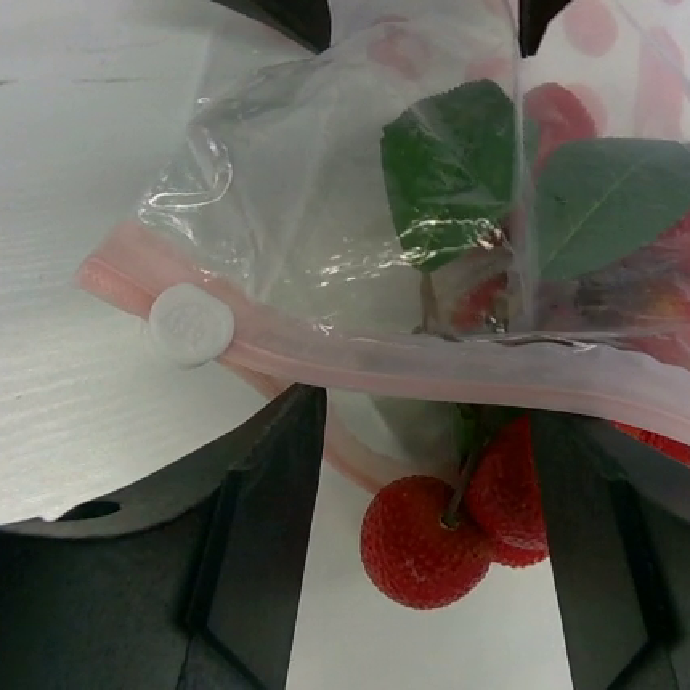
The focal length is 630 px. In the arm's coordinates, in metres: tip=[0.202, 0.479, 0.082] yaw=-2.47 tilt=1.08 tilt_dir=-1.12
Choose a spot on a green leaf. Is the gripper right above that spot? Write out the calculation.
Green leaf: at (608, 193)
Going straight down, the gripper lands at: (424, 393)
Offset right in the picture ≈ 0.049 m
Offset up in the picture ≈ 0.053 m
Picture right, in the arm's axes = (cos(yaw), sin(yaw)) = (cos(-2.47), sin(-2.47)) = (-0.783, -0.622)
Picture up, in the arm's axes = (-sin(yaw), cos(yaw)) = (0.622, -0.783)
Move = offset right × picture right + offset up × picture up = 0.049 × (-0.783, -0.622) + 0.053 × (0.622, -0.783) = (-0.005, -0.072) m
New position = tip + move = (0.202, 0.479) + (-0.005, -0.072) = (0.197, 0.407) m
Distance to move = √((-0.005)² + (-0.072)²) = 0.072 m
Lined up (within 0.02 m)? 0.072 ≥ 0.02, so no
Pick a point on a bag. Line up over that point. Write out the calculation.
Bag: at (427, 217)
Going straight down, the gripper lands at: (424, 393)
Offset right in the picture ≈ -0.001 m
Offset up in the picture ≈ 0.043 m
Picture right, in the arm's axes = (cos(yaw), sin(yaw)) = (cos(-2.47), sin(-2.47)) = (-0.783, -0.622)
Picture up, in the arm's axes = (-sin(yaw), cos(yaw)) = (0.622, -0.783)
Move = offset right × picture right + offset up × picture up = -0.001 × (-0.783, -0.622) + 0.043 × (0.622, -0.783) = (0.028, -0.033) m
New position = tip + move = (0.202, 0.479) + (0.028, -0.033) = (0.230, 0.446) m
Distance to move = √(0.028² + (-0.033)²) = 0.043 m
Lined up before moving (within 0.02 m)? 0.043 ≥ 0.02, so no
